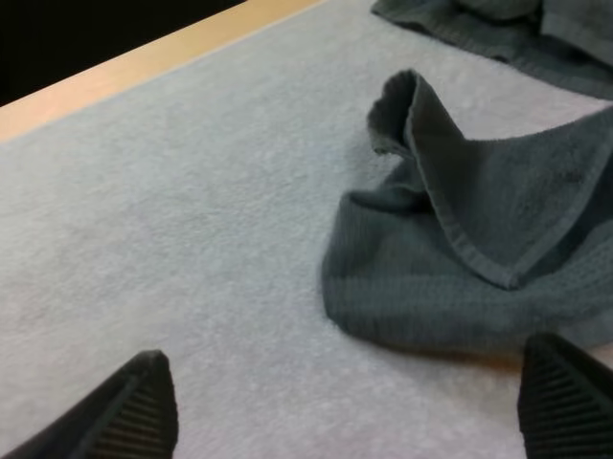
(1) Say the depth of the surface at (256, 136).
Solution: 524 millimetres
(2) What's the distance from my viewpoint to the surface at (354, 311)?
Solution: 399 millimetres
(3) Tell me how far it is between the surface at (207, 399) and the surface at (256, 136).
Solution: 238 millimetres
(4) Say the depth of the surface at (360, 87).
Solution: 536 millimetres
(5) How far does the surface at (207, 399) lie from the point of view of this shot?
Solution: 400 millimetres
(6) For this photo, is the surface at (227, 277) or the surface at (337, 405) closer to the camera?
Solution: The surface at (337, 405)
